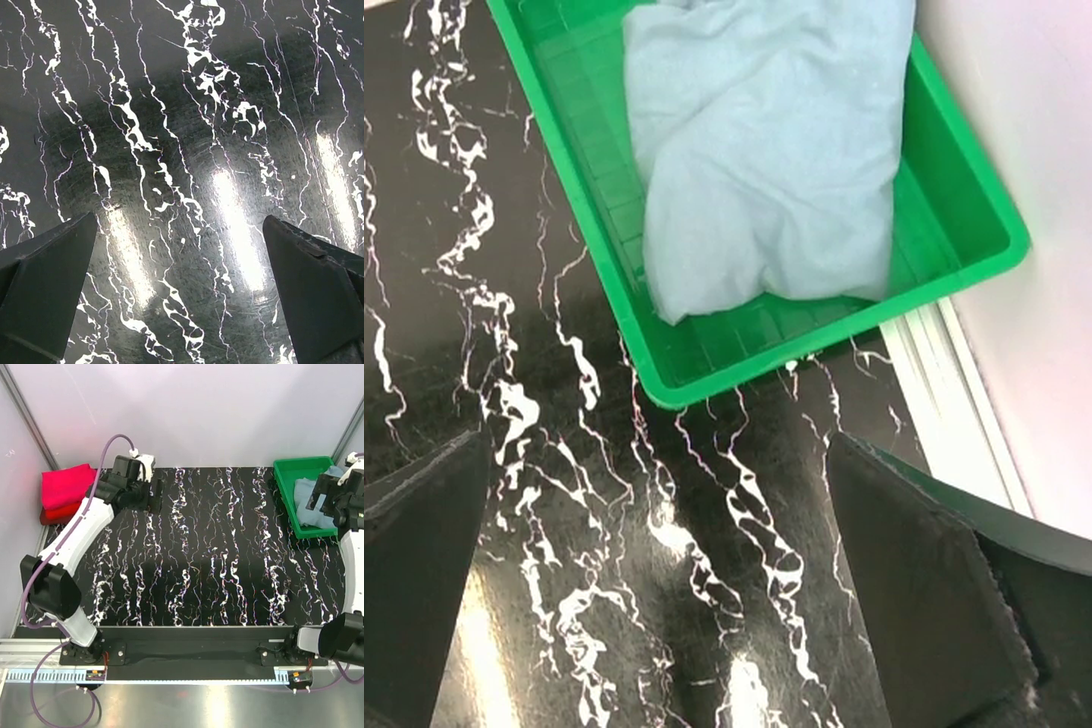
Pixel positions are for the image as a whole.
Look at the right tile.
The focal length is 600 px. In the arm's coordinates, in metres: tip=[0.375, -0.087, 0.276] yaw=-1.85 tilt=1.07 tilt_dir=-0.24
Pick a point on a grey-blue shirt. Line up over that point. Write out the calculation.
Grey-blue shirt: at (769, 152)
Going straight down, the gripper lands at: (688, 473)
Offset right in the picture ~ 0.057 m
Offset up in the picture ~ 0.203 m
Picture right, in the arm's axes = (cos(yaw), sin(yaw)) = (cos(-1.85), sin(-1.85)) = (-0.276, -0.961)
Picture up, in the arm's axes = (-sin(yaw), cos(yaw)) = (0.961, -0.276)
Move = offset right * picture right + offset up * picture up = 0.057 * (-0.276, -0.961) + 0.203 * (0.961, -0.276) = (0.179, -0.111) m
Target = tip + move = (0.375, -0.087) + (0.179, -0.111) = (0.554, -0.198) m
Distance to move = sqrt(0.179**2 + (-0.111)**2) = 0.211 m
Lined up before moving (within 0.02 m)? 0.211 >= 0.02, so no
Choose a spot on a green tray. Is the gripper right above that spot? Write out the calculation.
Green tray: at (823, 337)
Going straight down, the gripper lands at: (688, 473)
Offset right in the picture ~ 0.084 m
Offset up in the picture ~ 0.077 m
Picture right, in the arm's axes = (cos(yaw), sin(yaw)) = (cos(-1.85), sin(-1.85)) = (-0.276, -0.961)
Picture up, in the arm's axes = (-sin(yaw), cos(yaw)) = (0.961, -0.276)
Move = offset right * picture right + offset up * picture up = 0.084 * (-0.276, -0.961) + 0.077 * (0.961, -0.276) = (0.051, -0.102) m
Target = tip + move = (0.375, -0.087) + (0.051, -0.102) = (0.426, -0.189) m
Distance to move = sqrt(0.051**2 + (-0.102)**2) = 0.114 m
Lined up (within 0.02 m)? 0.114 >= 0.02, so no
